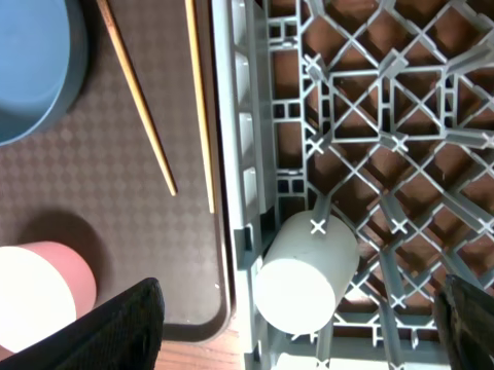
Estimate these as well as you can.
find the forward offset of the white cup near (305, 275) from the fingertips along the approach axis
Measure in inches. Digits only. 4.3
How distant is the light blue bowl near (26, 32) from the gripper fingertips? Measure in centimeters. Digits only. 39.4
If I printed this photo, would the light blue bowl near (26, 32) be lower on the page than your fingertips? no
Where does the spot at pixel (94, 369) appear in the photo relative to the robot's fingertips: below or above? below
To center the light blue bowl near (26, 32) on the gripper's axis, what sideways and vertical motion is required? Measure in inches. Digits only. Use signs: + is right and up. -10.4, 2.8
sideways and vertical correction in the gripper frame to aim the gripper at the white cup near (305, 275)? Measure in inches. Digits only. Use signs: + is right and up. 0.3, -3.2
